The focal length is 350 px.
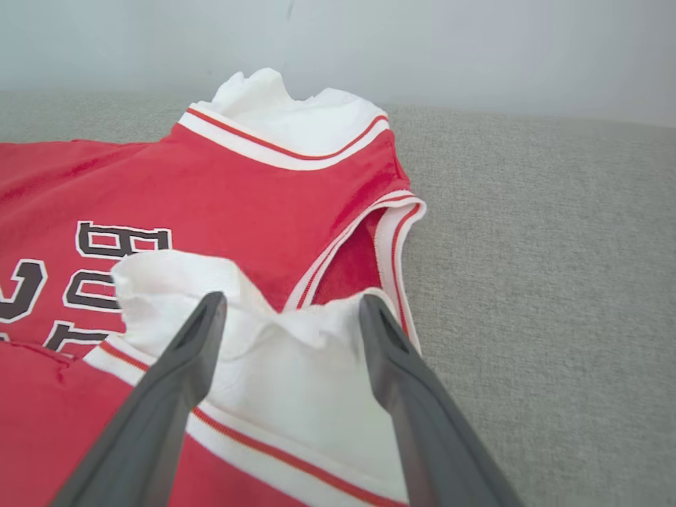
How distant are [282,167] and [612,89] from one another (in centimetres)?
40.2

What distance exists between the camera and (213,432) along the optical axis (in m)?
0.130

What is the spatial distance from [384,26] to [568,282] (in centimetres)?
32.6

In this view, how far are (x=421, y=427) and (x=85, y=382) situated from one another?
0.153 m

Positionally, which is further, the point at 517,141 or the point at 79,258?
the point at 517,141

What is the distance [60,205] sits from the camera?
199mm

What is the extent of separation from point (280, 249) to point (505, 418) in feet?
0.438

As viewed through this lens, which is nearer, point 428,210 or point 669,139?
point 428,210

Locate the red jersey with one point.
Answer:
[241, 184]

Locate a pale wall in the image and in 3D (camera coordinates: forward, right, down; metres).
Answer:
(443,48), at (0.392, 0.115, -0.225)

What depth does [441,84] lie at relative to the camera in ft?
1.402

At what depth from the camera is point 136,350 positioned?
0.490 feet

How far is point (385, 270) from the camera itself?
17.4 cm

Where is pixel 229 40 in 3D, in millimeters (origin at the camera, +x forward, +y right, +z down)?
(410, -134, -264)

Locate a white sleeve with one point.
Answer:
(296, 393)

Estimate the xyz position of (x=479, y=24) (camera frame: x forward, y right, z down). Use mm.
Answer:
(366, 143, -234)

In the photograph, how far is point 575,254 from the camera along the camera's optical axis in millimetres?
209

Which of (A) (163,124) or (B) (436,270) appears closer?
(B) (436,270)

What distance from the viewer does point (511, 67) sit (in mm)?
400

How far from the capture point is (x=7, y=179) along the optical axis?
21.3 cm
